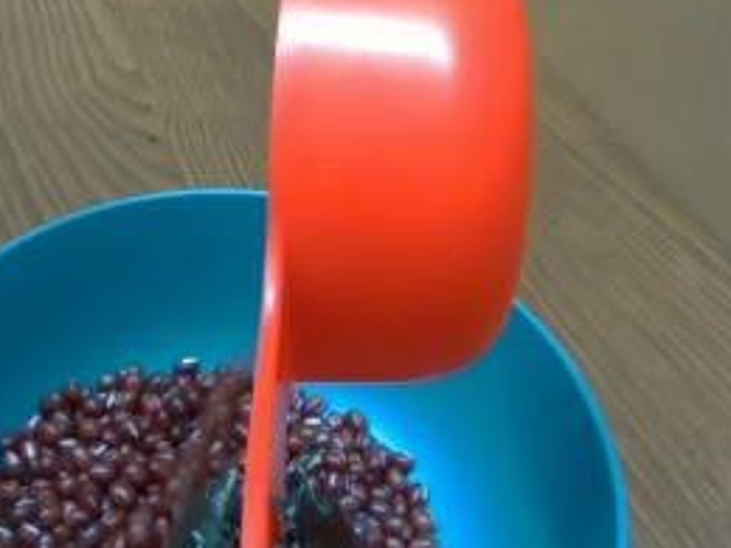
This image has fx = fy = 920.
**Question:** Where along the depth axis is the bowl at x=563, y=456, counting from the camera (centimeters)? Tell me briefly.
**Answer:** Measured from the camera, the bowl at x=563, y=456 is 23.1cm away.

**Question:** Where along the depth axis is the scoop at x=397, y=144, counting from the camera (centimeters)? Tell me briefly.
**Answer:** Measured from the camera, the scoop at x=397, y=144 is 9.2cm away.

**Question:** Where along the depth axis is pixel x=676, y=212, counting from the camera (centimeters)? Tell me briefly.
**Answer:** Measured from the camera, pixel x=676, y=212 is 48.3cm away.

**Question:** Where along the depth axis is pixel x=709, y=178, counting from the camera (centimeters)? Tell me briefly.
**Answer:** Measured from the camera, pixel x=709, y=178 is 47.1cm away.

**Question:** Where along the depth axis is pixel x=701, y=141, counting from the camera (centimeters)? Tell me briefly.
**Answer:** Measured from the camera, pixel x=701, y=141 is 47.1cm away.

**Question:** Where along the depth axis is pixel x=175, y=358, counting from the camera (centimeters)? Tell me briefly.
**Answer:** Measured from the camera, pixel x=175, y=358 is 28.0cm away.

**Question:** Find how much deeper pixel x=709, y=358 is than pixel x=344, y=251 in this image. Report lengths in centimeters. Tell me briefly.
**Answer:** The depth gap between pixel x=344, y=251 and the farther pixel x=709, y=358 is 31.2cm.

